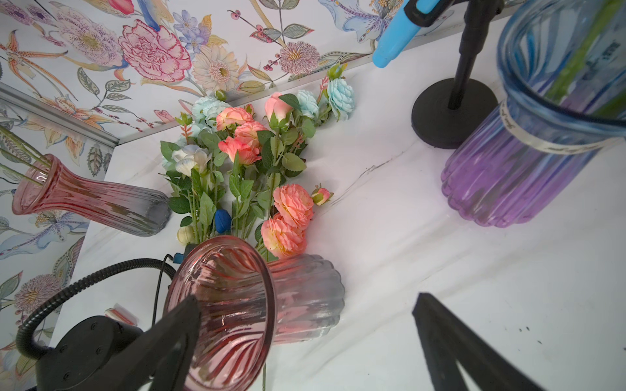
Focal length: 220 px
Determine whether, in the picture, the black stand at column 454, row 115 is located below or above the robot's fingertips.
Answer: Above
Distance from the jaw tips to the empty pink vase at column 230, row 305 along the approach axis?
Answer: Approx. 62 mm
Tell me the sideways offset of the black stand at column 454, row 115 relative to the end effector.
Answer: 220 mm to the right
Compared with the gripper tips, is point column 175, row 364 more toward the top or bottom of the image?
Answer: Bottom
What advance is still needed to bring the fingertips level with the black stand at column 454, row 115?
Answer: Approx. 277 mm
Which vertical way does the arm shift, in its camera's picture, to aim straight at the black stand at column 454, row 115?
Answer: Up
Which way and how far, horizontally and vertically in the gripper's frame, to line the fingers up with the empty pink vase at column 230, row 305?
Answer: 66 mm to the left and 79 mm down
